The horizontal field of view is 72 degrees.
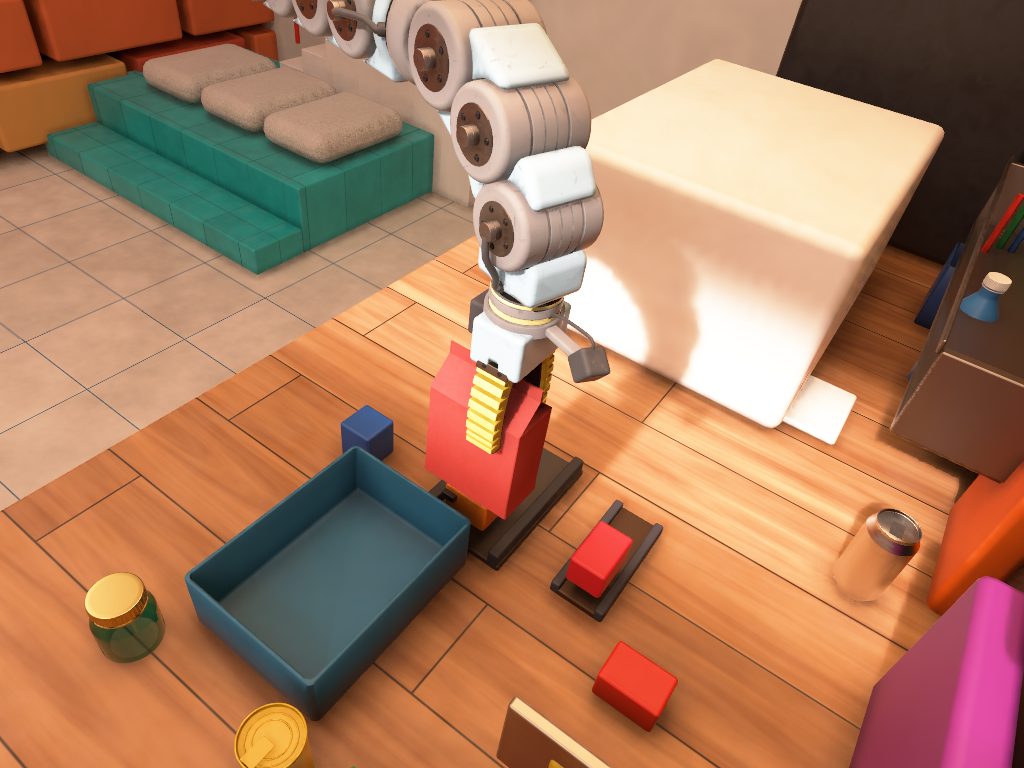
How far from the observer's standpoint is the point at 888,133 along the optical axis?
1.186 meters

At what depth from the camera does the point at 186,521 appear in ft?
2.724

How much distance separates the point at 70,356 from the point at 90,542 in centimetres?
190.2

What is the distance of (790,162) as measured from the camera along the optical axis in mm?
1039

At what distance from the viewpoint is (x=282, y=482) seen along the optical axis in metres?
0.889

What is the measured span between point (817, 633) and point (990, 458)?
0.286m

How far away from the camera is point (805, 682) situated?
2.513 ft

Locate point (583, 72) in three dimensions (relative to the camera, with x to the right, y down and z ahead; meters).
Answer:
(0.317, -1.379, 3.097)

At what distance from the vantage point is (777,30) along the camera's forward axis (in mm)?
2577

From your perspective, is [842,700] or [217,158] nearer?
[842,700]

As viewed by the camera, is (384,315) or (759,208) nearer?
(759,208)

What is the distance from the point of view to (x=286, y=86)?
327.2 cm

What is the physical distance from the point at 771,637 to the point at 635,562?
172 mm

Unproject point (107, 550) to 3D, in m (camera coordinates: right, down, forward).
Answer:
(-0.457, 0.188, 0.790)

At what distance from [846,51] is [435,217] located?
7.278ft

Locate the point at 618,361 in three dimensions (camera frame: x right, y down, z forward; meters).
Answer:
(0.176, -0.037, 1.154)

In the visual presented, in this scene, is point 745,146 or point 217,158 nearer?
point 745,146

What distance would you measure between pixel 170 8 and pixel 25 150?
1001 mm

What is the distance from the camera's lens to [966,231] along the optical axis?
146.4 centimetres

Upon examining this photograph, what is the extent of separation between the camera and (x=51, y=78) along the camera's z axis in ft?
10.567

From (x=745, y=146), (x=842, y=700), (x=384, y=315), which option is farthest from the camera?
(x=384, y=315)

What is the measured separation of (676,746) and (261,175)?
2.805 metres

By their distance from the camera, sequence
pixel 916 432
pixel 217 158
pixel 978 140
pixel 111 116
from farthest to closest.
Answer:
1. pixel 111 116
2. pixel 217 158
3. pixel 978 140
4. pixel 916 432
